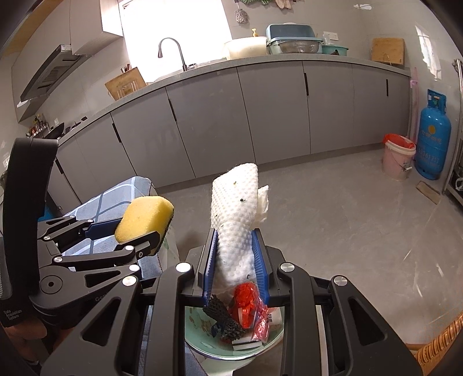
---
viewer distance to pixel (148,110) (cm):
92.0
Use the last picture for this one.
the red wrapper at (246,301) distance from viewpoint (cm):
30.1
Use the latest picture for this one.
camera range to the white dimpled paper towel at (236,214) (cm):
11.8
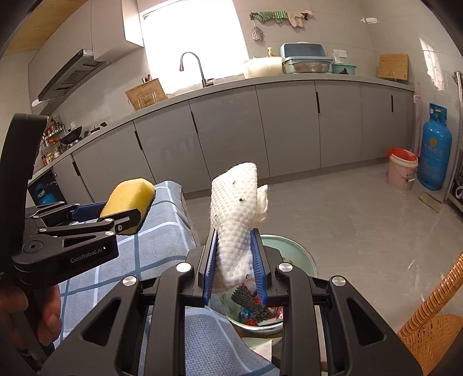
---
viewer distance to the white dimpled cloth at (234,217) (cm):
11.8
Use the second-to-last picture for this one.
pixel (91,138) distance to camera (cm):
95.8
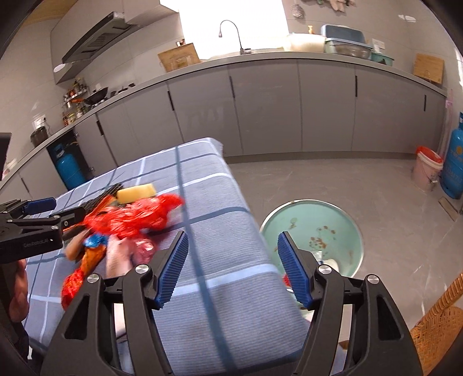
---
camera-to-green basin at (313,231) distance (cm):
42.0
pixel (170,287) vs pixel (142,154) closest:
pixel (170,287)
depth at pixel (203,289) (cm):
16.5
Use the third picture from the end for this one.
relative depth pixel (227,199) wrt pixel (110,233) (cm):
-2.8
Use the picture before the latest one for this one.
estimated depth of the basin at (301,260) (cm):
35.2
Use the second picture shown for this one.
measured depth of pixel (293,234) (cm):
87.3
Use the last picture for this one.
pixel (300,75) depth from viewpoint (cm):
85.2
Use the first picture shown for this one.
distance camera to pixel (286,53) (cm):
84.1
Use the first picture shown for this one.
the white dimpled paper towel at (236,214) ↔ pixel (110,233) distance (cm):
14.4
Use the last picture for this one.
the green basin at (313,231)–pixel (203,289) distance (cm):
34.9
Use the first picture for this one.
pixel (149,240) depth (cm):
14.9
